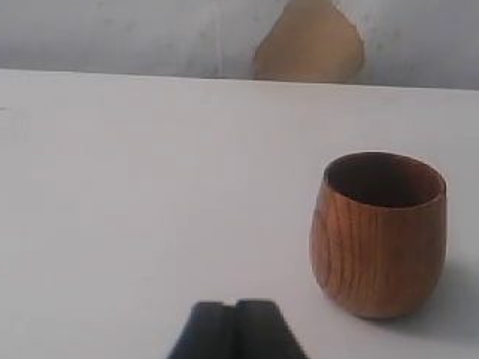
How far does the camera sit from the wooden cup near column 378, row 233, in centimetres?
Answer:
38.1 centimetres.
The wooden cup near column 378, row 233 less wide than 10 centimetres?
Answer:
Yep.
